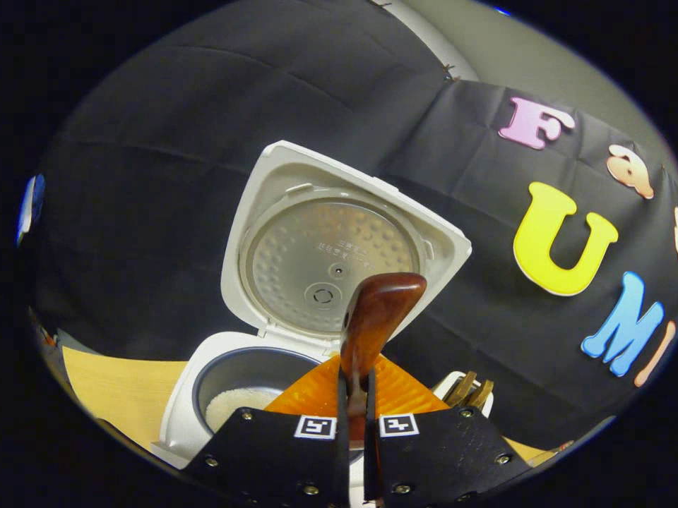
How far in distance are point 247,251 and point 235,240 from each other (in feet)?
0.056

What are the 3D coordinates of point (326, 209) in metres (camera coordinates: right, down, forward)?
(-0.011, -0.044, 0.197)

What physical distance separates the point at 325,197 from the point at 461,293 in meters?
0.600

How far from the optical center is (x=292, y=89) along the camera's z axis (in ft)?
1.955

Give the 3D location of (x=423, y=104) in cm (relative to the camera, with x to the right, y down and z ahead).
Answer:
(39.4, -83.6, 82.8)

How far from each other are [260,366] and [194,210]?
624 millimetres

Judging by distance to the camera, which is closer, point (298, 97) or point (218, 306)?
point (298, 97)

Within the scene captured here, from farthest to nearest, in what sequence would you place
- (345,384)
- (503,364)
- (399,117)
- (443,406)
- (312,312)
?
(399,117), (503,364), (312,312), (345,384), (443,406)

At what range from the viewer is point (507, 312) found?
1.644 feet

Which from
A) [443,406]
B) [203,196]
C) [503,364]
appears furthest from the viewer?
[203,196]

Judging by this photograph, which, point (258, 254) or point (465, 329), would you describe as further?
point (465, 329)

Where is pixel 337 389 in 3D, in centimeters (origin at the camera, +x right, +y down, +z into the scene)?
(-0.2, 7.4, 9.3)

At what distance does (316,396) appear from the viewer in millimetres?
86

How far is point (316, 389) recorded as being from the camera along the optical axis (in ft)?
0.304

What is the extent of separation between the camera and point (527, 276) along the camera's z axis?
0.483 m

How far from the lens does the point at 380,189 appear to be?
0.183 meters

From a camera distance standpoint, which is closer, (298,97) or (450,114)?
(298,97)

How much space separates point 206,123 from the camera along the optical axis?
55.2 cm

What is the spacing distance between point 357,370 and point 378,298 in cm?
5.1

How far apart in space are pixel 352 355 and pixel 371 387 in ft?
0.071

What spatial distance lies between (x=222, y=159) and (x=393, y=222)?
71.8cm

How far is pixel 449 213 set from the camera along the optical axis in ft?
2.264

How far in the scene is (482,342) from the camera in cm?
52.6
